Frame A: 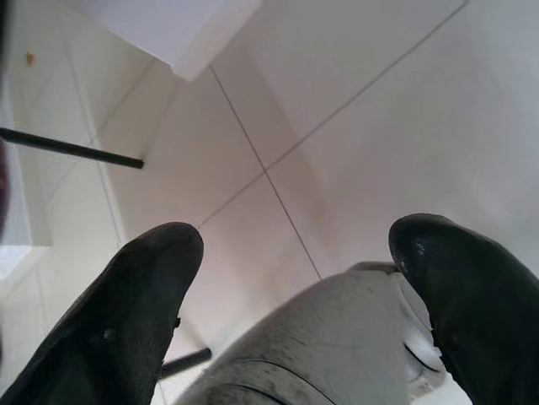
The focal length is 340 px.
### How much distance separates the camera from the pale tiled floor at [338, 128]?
62.3 centimeters

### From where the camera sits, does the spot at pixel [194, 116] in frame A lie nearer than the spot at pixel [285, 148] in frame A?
no

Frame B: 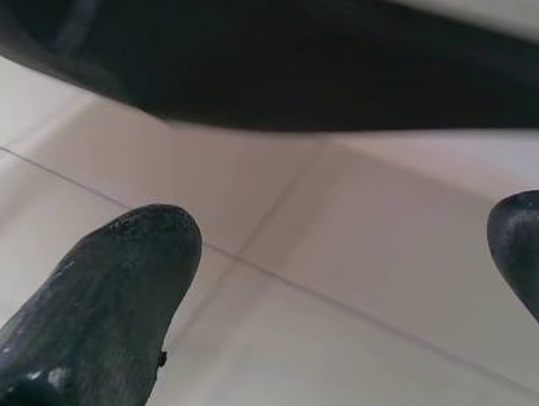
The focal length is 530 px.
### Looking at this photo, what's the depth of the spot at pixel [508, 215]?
9.1 centimeters

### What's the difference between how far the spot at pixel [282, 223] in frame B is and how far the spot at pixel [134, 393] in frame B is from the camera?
78.5 centimeters

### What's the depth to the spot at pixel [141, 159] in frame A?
95.1 centimeters

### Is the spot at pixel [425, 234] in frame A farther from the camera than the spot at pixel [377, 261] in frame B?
no

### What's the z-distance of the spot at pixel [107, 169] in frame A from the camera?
108.3 centimeters

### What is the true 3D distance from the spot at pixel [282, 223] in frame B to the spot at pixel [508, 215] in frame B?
76.8 centimeters

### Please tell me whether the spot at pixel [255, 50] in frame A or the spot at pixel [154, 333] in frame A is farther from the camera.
the spot at pixel [255, 50] in frame A

